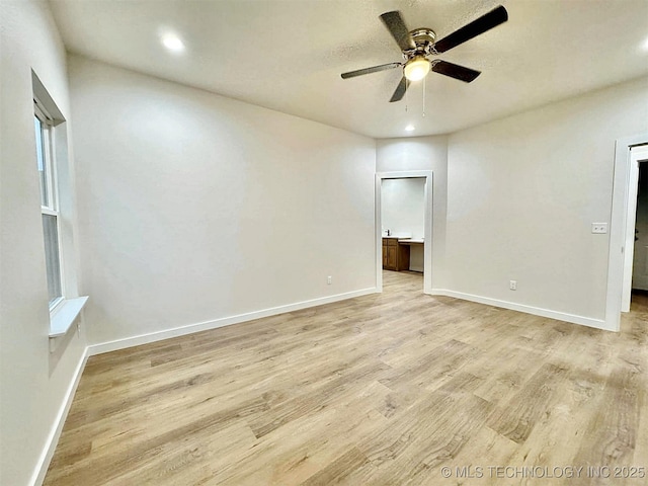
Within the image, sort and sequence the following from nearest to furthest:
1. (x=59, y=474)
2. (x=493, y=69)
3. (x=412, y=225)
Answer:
1. (x=59, y=474)
2. (x=493, y=69)
3. (x=412, y=225)

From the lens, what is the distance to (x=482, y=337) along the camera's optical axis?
2.96m

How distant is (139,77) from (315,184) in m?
2.33

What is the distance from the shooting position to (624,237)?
2988 mm

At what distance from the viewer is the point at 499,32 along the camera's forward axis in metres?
2.07

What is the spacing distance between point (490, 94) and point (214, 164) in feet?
10.8

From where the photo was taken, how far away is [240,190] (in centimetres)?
338

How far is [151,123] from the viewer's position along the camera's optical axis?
9.11 feet

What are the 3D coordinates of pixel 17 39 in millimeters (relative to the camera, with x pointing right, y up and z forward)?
(-1518, 1006, 1345)

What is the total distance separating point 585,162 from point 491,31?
2.26m

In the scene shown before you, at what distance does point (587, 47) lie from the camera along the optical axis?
7.40 ft

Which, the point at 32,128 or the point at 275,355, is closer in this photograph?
the point at 32,128

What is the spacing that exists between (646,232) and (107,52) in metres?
8.06

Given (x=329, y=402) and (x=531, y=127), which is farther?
(x=531, y=127)

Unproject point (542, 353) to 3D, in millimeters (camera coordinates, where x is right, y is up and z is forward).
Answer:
(2085, -1060, 2594)

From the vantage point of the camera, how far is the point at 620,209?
2992 millimetres

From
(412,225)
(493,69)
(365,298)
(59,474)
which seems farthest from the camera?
(412,225)

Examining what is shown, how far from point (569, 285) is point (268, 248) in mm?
3852

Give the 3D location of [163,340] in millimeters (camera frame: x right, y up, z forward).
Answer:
(-1712, -1042, 2895)

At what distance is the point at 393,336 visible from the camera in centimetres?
300

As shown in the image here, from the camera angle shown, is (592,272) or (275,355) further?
(592,272)

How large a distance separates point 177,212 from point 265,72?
1710 millimetres

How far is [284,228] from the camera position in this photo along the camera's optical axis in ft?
12.4
